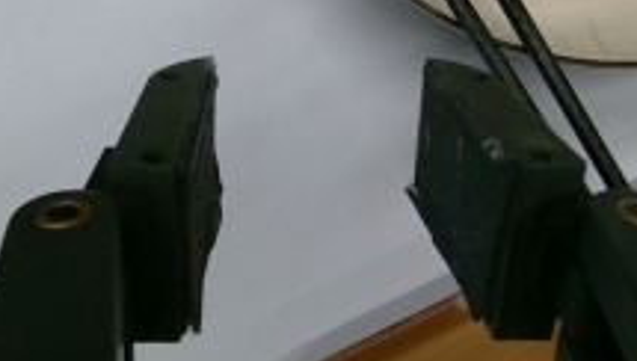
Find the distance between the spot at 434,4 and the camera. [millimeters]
184mm
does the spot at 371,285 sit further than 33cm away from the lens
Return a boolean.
false
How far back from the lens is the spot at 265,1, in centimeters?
21.6cm
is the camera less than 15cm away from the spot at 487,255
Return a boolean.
true
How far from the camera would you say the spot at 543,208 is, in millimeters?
82mm
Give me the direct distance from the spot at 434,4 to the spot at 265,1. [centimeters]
6.2cm
